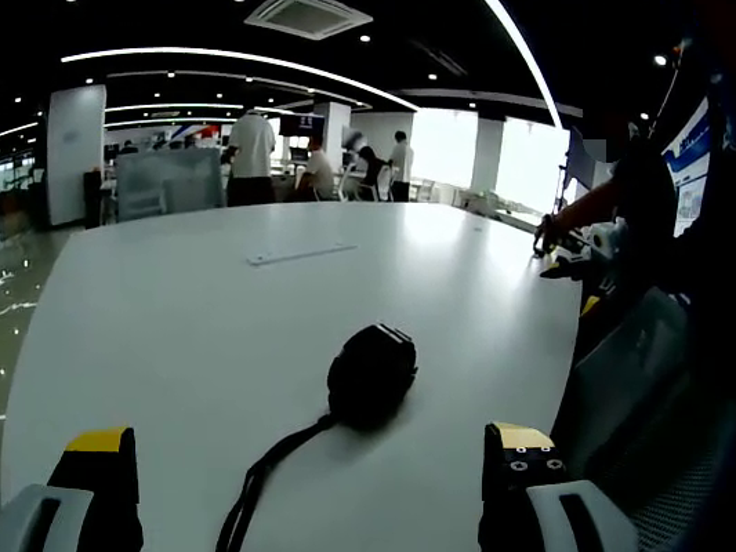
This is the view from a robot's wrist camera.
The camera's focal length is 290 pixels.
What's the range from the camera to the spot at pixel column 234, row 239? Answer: The spot at pixel column 234, row 239 sits 71.3 cm from the camera.
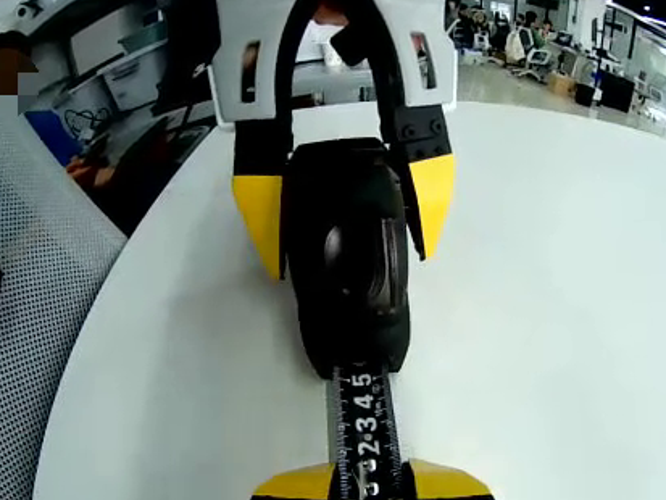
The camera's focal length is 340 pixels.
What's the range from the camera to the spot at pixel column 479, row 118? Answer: The spot at pixel column 479, row 118 sits 39.8 cm from the camera.
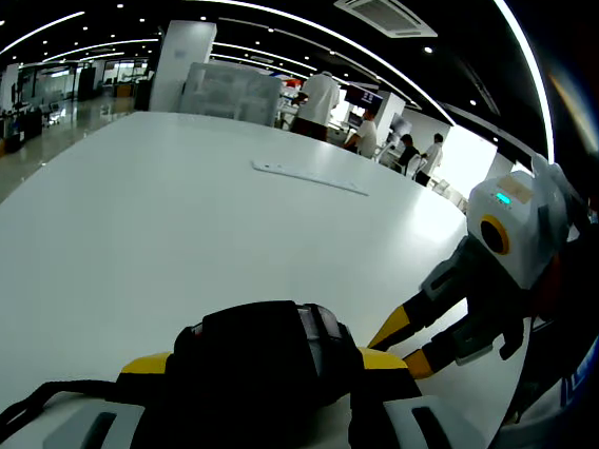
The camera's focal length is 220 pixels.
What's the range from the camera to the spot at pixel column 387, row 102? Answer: The spot at pixel column 387, row 102 sits 533.5 cm from the camera.
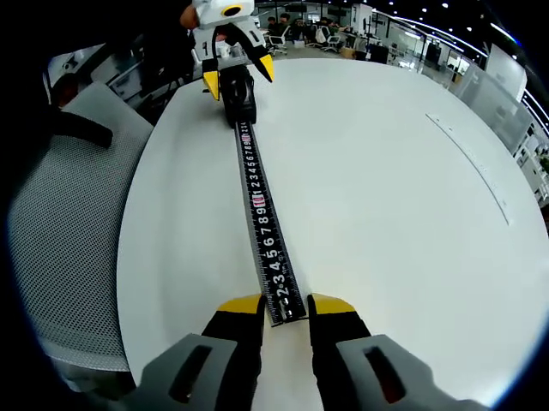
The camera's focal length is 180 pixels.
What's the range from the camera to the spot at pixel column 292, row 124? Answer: The spot at pixel column 292, row 124 sits 23.6 cm from the camera.
